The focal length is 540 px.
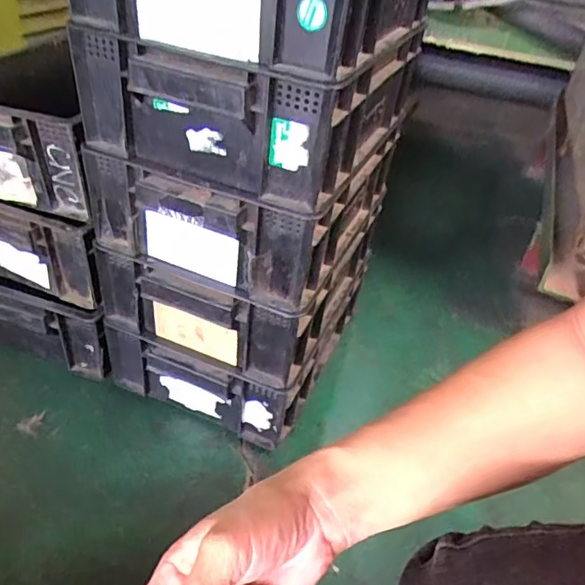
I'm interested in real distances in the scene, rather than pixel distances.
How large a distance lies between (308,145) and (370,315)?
0.487 metres

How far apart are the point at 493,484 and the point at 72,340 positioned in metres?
0.548

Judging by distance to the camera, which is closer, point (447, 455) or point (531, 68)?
point (447, 455)

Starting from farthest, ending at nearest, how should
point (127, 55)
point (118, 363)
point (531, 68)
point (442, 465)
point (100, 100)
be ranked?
point (531, 68) > point (118, 363) > point (100, 100) > point (127, 55) > point (442, 465)

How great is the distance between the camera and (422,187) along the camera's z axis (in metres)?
1.695

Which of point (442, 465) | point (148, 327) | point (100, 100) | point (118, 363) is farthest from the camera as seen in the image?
point (118, 363)

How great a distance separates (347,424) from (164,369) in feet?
0.835

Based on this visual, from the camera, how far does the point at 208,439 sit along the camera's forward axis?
66.6cm

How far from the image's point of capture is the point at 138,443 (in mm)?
653

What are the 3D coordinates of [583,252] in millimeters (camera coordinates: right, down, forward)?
(452, -62, 840)

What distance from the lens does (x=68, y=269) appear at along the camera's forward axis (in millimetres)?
634

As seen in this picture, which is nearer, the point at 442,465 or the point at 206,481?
the point at 442,465

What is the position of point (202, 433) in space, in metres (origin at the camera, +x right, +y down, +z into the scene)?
(-0.111, 0.175, 0.673)

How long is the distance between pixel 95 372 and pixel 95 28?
431mm

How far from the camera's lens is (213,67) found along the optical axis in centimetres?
41.0

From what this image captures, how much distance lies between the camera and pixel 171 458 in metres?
0.642

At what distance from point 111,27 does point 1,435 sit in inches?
18.98

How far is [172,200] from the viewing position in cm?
48.6

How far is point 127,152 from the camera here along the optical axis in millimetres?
492

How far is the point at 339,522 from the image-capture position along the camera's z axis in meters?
0.285

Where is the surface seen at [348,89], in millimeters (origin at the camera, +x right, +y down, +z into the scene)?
(43, -157, 420)

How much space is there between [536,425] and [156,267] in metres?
0.385
